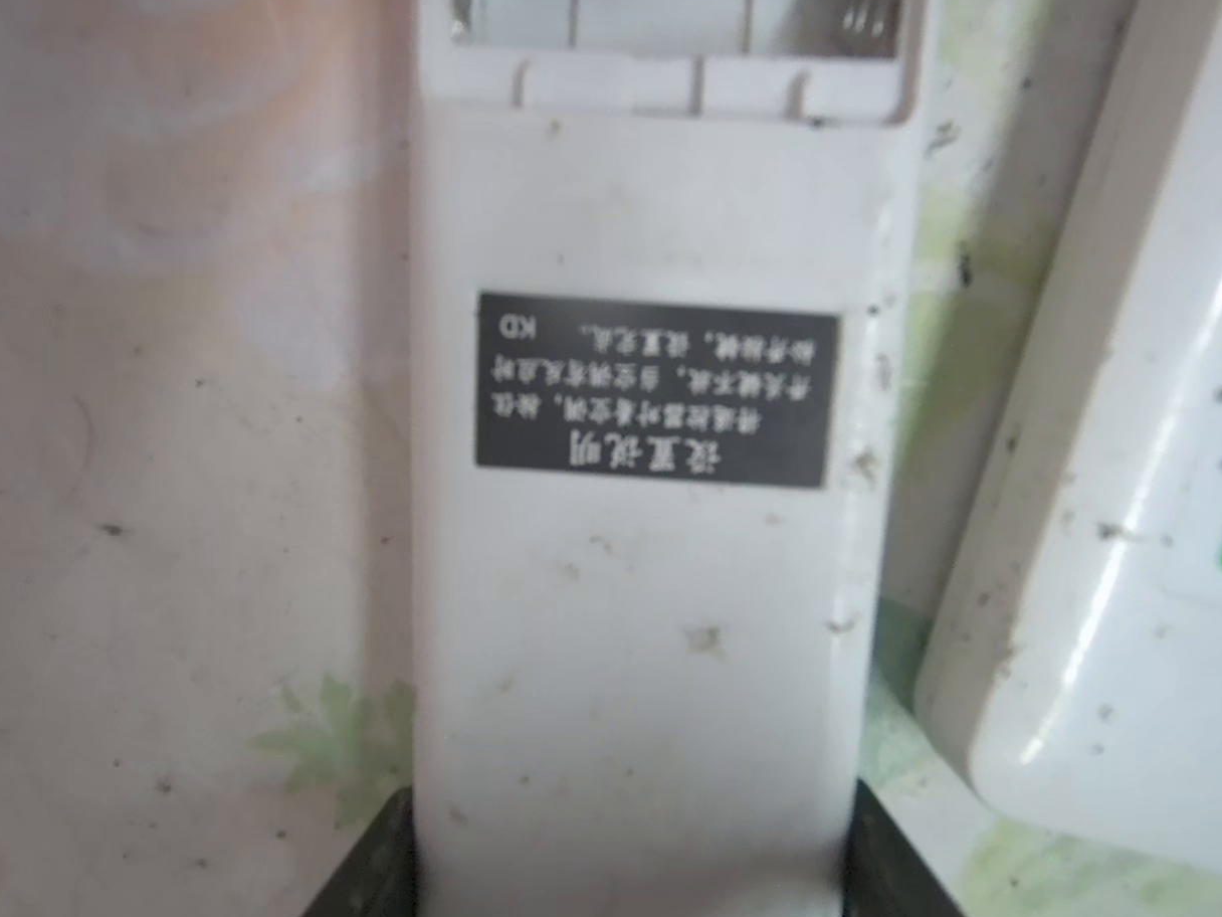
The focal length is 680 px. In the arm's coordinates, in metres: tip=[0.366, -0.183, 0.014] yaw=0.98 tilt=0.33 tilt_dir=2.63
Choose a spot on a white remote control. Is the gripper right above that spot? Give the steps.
White remote control: pixel (649, 539)
Going straight down, the gripper lands at: (623, 832)
Offset right in the image ≈ 0.003 m
Offset up in the image ≈ 0.043 m
Image right, in the arm's axes = (cos(yaw), sin(yaw)) = (cos(0.98), sin(0.98)) = (0.557, 0.830)
Image up, in the arm's axes = (-sin(yaw), cos(yaw)) = (-0.830, 0.557)
Move = offset right * image right + offset up * image up = 0.003 * (0.557, 0.830) + 0.043 * (-0.830, 0.557) = (-0.034, 0.026) m
New position = tip + move = (0.366, -0.183) + (-0.034, 0.026) = (0.332, -0.157) m
Distance to move = sqrt((-0.034)^2 + 0.026^2) = 0.043 m
Lined up (within 0.02 m)? 0.043 >= 0.02, so no
